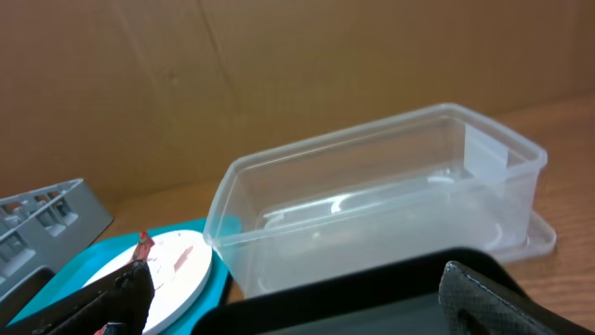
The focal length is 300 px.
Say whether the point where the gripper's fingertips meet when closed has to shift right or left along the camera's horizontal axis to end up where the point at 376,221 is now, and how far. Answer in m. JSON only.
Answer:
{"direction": "right", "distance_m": 0.071}

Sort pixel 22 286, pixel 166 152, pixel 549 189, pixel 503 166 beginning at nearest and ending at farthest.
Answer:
pixel 503 166 < pixel 549 189 < pixel 22 286 < pixel 166 152

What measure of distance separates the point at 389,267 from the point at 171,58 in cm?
51.7

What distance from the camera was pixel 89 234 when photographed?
563 mm

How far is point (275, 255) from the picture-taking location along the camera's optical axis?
0.280 meters

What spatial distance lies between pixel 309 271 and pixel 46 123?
66.5 cm

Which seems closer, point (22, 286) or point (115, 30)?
point (22, 286)

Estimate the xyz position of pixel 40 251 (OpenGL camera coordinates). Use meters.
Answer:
(-0.402, -0.135, -0.472)

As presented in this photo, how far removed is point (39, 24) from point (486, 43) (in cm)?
80.1

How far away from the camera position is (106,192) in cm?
71.0

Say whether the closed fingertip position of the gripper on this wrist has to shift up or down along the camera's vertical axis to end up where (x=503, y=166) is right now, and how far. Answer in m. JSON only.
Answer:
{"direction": "up", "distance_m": 0.035}

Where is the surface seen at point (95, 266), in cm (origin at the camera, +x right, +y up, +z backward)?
(-32.1, -16.1, -48.1)

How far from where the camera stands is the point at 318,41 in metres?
0.535

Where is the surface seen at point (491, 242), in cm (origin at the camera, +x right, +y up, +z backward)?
(18.9, -7.3, -28.7)

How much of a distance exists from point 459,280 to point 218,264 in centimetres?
35.3

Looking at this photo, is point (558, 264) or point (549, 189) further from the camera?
point (549, 189)

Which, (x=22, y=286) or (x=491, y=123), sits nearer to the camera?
(x=491, y=123)

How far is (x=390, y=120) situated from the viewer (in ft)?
1.348

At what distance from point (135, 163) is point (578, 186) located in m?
0.756

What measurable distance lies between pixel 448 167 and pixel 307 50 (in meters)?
0.309

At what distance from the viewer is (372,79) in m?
0.561

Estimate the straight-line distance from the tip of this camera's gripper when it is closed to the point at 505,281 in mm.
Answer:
221

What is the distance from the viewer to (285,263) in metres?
0.288

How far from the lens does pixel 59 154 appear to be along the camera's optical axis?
66.7 centimetres

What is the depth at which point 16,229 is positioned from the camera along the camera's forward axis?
448 mm

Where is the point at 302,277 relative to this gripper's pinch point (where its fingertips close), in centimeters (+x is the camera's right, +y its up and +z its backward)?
(0.8, -7.7, -20.8)

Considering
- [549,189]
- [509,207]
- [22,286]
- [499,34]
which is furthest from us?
[499,34]
